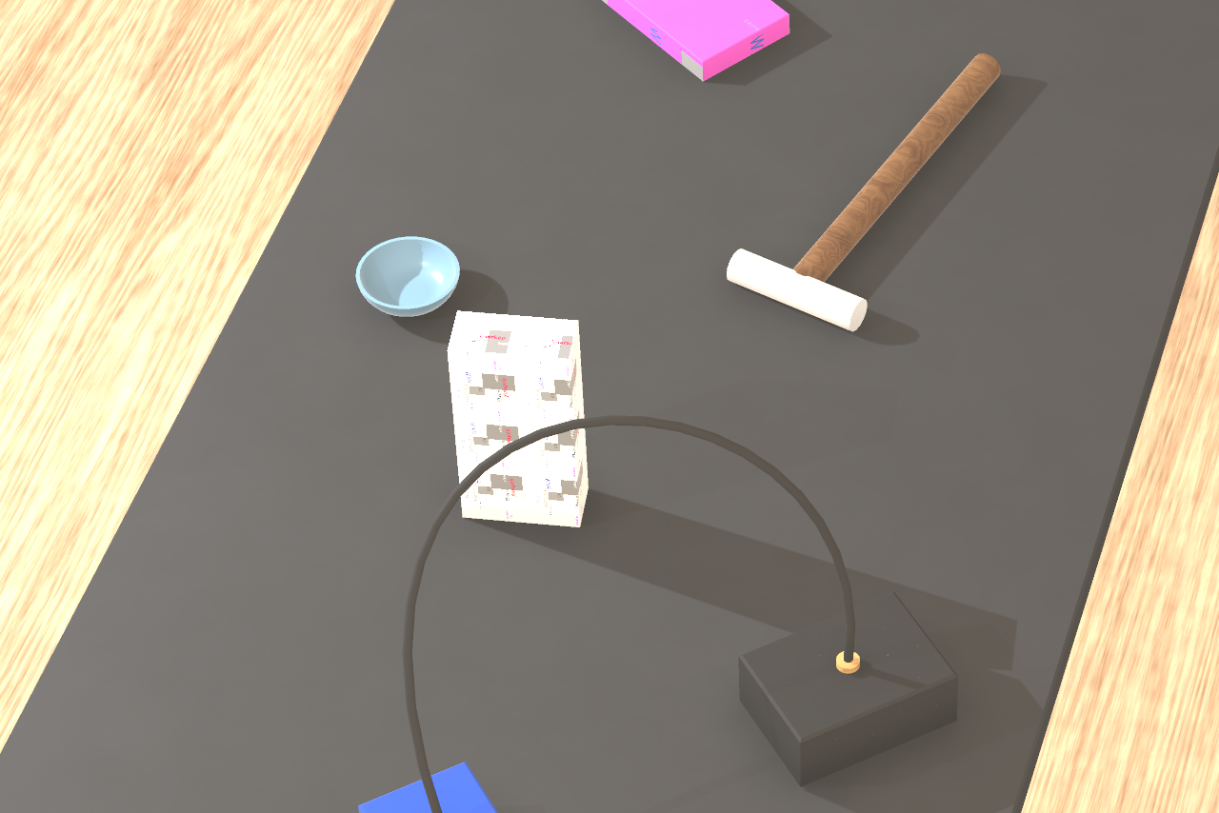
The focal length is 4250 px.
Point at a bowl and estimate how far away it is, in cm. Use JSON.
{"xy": [408, 275], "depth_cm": 330.8}
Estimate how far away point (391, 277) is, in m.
3.306
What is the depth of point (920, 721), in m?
2.957
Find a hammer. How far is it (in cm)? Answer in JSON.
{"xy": [863, 211], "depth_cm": 331.0}
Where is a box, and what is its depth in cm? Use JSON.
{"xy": [512, 402], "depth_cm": 303.5}
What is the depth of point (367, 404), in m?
3.218
